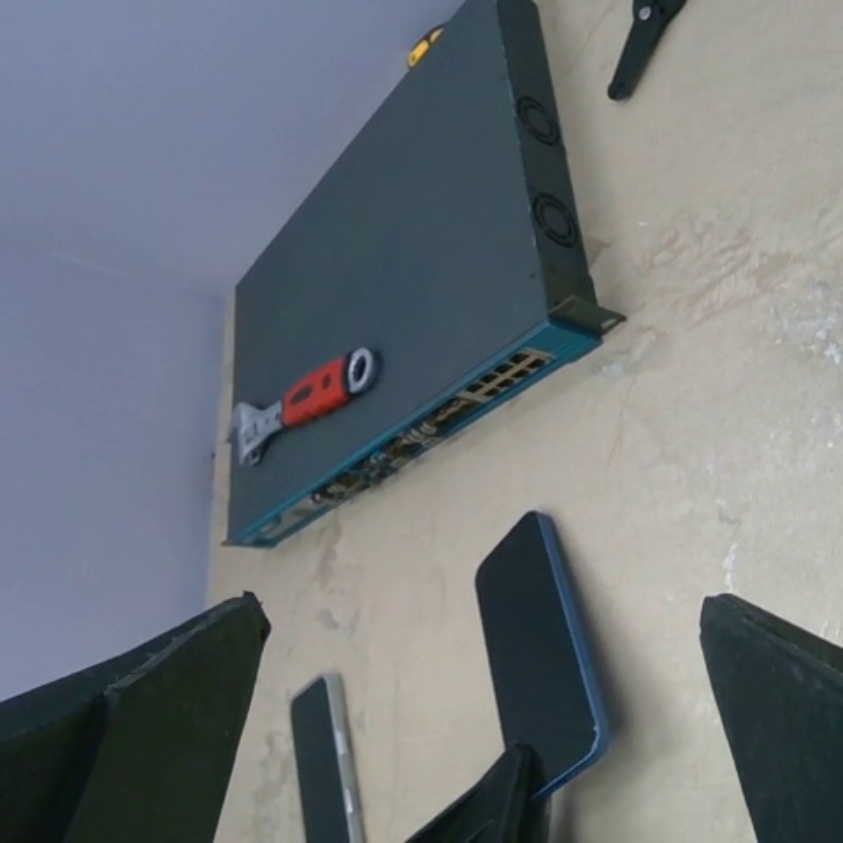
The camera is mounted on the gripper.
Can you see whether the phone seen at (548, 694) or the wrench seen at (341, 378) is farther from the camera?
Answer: The wrench.
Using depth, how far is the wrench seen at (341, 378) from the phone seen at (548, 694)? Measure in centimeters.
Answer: 28 cm or so.
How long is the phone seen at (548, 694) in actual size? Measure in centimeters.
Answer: About 14 cm, I think.
